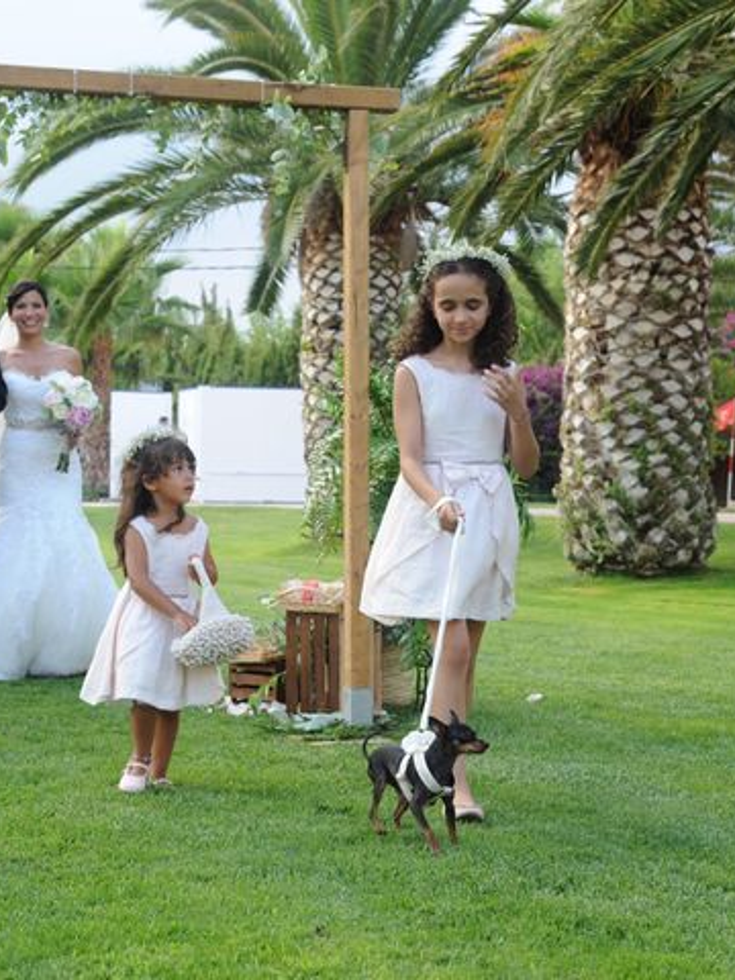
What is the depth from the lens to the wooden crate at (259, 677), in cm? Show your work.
Edge pixels: (227, 670), (283, 670)
Actual span parallel to the image plane ≈ 26.6 cm
Apparent span = 283 − 227 = 56 px
Focal length ≈ 1700 px
Depth = focal length × actual span ÷ apparent span = 1700 × 26.6 ÷ 56 = 807.5 cm
